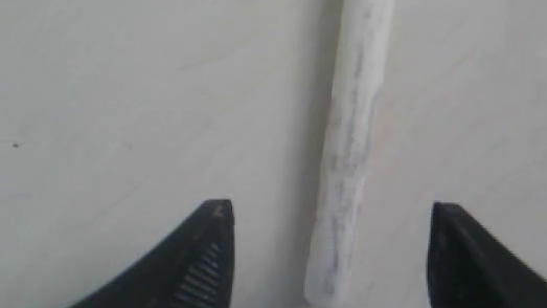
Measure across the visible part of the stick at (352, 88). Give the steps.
Actual span ~ 1.3 cm
Opposite edges: (332, 85), (379, 92)
Span in pixels = sqrt((379 - 332)**2 + (92 - 85)**2) = 48 px
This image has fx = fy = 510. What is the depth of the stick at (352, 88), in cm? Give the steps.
Distance from the camera = focal length * actual span / span in pixels = 510 * 1.3 / 48 = 13.8 cm
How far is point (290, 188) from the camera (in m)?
0.16
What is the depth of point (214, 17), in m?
0.15
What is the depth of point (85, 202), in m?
0.16
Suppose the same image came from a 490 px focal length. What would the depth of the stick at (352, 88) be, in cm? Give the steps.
Distance from the camera = focal length * actual span / span in pixels = 490 * 1.3 / 48 = 13.3 cm
